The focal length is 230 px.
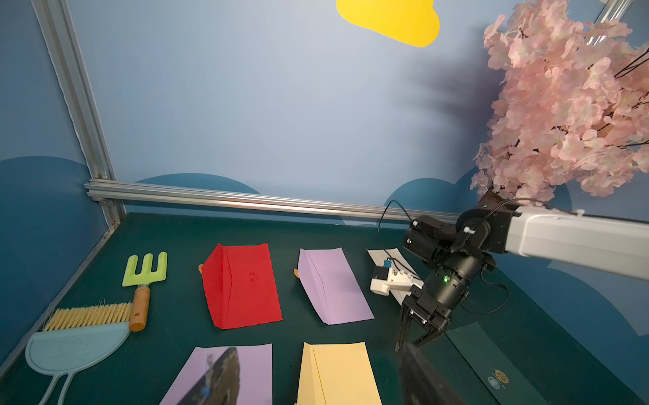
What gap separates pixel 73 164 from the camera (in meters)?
0.456

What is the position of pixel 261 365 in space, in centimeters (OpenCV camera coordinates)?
(-9.4, 21.9, 36.8)

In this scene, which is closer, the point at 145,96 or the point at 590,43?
the point at 590,43

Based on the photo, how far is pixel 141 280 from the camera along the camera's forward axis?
432 millimetres

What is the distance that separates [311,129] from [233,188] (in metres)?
0.261

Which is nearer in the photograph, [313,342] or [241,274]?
[313,342]

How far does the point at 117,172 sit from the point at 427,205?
2.986 ft

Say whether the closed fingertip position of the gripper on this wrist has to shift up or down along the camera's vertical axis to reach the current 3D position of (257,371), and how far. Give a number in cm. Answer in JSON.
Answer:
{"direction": "down", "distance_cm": 17.3}

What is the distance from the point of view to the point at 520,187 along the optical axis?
523 mm

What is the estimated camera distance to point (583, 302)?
581 mm

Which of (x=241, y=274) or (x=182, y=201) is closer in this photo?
(x=241, y=274)

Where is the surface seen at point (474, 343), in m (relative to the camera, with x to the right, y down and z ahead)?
(0.332, 0.247, 0.488)

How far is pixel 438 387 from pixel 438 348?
0.486 m

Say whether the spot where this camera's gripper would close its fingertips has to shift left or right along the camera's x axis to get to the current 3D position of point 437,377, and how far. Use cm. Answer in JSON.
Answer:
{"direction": "right", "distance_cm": 3.8}

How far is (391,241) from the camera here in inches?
28.29

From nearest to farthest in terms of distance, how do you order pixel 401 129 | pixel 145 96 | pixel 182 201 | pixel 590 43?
pixel 590 43, pixel 145 96, pixel 182 201, pixel 401 129

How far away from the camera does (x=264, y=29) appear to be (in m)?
0.459

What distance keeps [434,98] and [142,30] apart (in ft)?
2.174

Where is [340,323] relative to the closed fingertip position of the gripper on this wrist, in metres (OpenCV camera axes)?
(0.041, 0.143, 0.360)

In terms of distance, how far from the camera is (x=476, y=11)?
0.519 m

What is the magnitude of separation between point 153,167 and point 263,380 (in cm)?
51.8

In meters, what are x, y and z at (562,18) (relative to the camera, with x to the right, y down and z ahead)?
(0.404, -0.318, 0.380)

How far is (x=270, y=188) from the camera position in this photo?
65.5 cm

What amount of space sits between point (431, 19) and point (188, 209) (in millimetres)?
729

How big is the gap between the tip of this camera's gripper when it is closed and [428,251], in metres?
0.342

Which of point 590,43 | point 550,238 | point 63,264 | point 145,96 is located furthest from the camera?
point 145,96

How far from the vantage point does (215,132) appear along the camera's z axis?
545 millimetres
